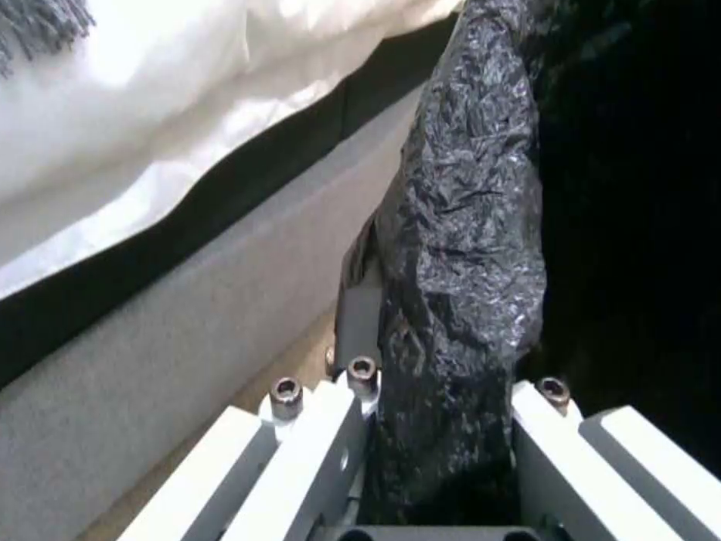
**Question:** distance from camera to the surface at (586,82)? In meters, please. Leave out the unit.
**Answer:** 0.159

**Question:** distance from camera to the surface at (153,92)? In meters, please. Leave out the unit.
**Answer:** 0.168

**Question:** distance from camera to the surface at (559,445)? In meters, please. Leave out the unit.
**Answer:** 0.077

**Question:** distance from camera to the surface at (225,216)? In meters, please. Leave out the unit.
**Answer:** 0.341

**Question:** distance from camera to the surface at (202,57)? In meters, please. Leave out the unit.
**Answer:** 0.188

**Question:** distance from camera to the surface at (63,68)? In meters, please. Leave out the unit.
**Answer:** 0.128

